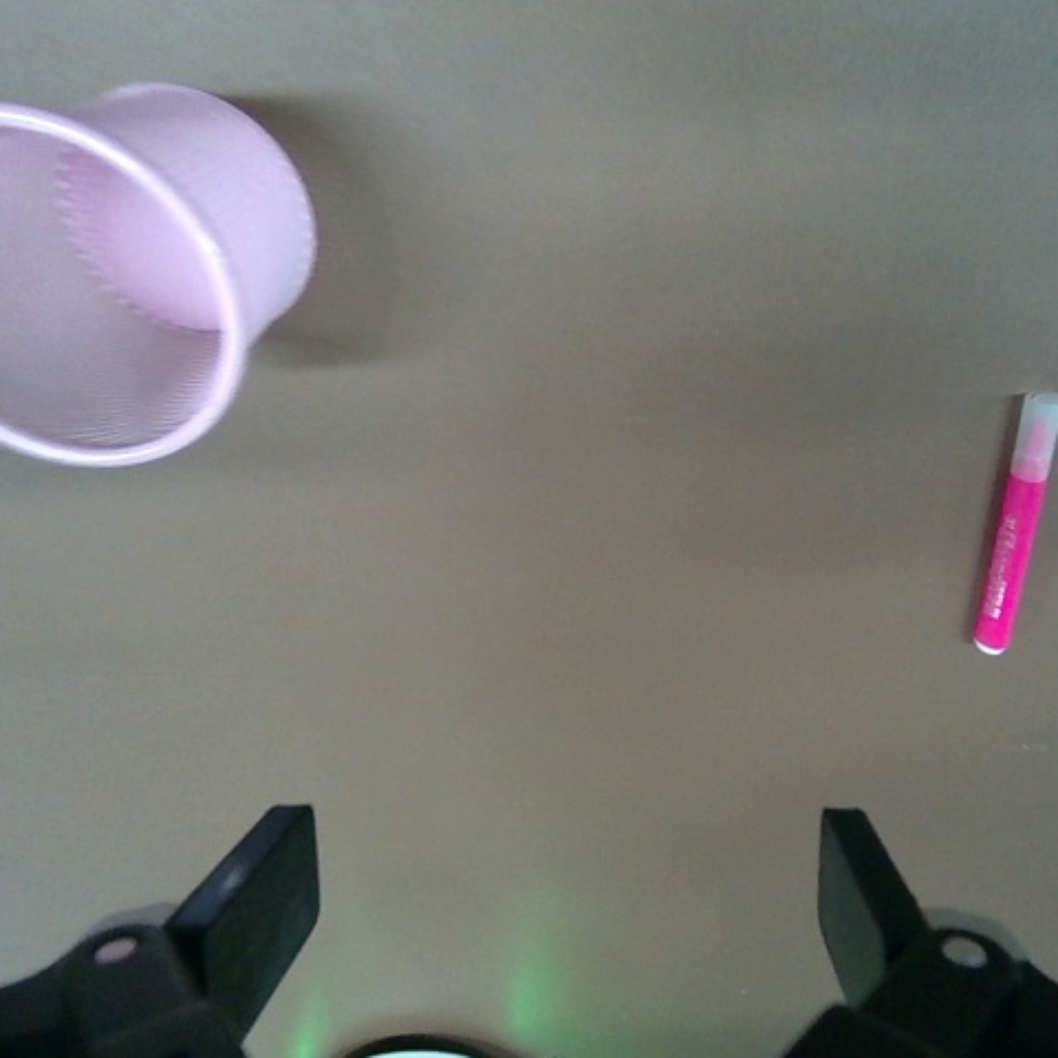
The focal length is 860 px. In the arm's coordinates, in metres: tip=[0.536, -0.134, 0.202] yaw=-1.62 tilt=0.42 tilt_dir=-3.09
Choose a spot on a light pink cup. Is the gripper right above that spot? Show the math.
Light pink cup: at (109, 247)
Spot straight below the gripper: (568, 448)
Gap right in the picture ≈ -0.152 m
Gap up in the picture ≈ 0.086 m
Picture right, in the arm's axes = (cos(yaw), sin(yaw)) = (cos(-1.62), sin(-1.62)) = (-0.049, -0.999)
Picture up, in the arm's axes = (-sin(yaw), cos(yaw)) = (0.999, -0.049)
Move = gap right · picture right + gap up · picture up = -0.152 · (-0.049, -0.999) + 0.086 · (0.999, -0.049) = (0.093, 0.148) m
Target = tip + move = (0.536, -0.134) + (0.093, 0.148) = (0.629, 0.014) m
Distance to move = √(0.093² + 0.148²) = 0.175 m
Lined up (within 0.02 m)? 0.175 ≥ 0.02, so no
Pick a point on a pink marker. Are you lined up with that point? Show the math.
Pink marker: at (1043, 408)
Spot straight below the gripper: (568, 448)
Gap right in the picture ≈ 0.191 m
Gap up in the picture ≈ 0.011 m
Picture right, in the arm's axes = (cos(yaw), sin(yaw)) = (cos(-1.62), sin(-1.62)) = (-0.049, -0.999)
Picture up, in the arm's axes = (-sin(yaw), cos(yaw)) = (0.999, -0.049)
Move = gap right · picture right + gap up · picture up = 0.191 · (-0.049, -0.999) + 0.011 · (0.999, -0.049) = (0.002, -0.191) m
Target = tip + move = (0.536, -0.134) + (0.002, -0.191) = (0.538, -0.325) m
Distance to move = √(0.002² + (-0.191)²) = 0.191 m
Lined up (within 0.02 m)? 0.191 ≥ 0.02, so no
